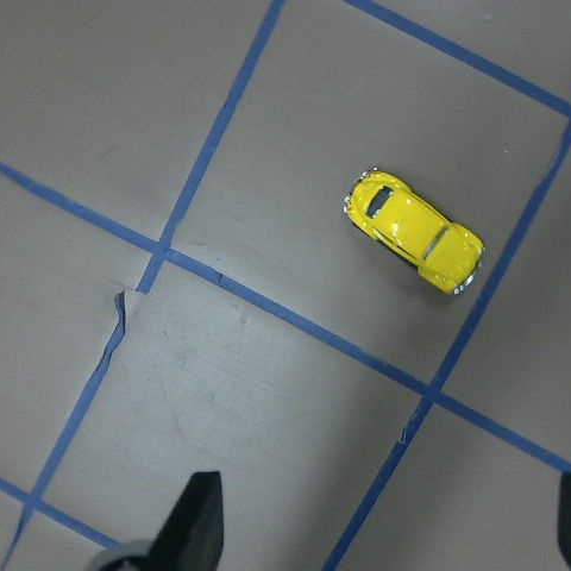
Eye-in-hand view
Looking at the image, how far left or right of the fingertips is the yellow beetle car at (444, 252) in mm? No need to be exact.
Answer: 61 millimetres to the right
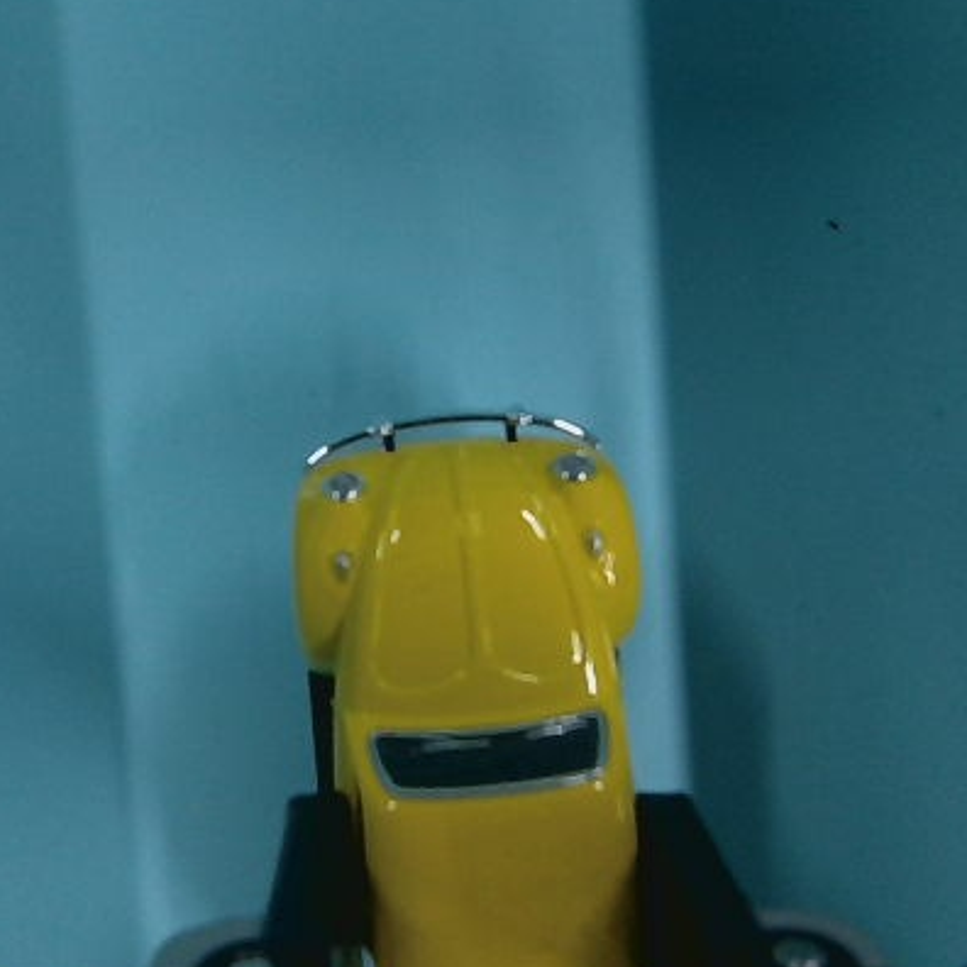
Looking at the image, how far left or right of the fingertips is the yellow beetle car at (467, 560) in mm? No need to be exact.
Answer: 4 millimetres to the left
